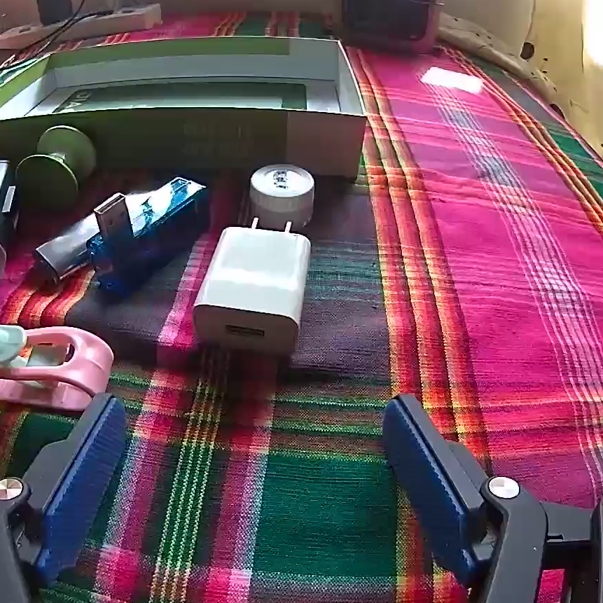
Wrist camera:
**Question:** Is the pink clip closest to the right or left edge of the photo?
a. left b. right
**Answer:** a.

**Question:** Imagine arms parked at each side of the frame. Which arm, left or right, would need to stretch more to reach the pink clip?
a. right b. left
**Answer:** a.

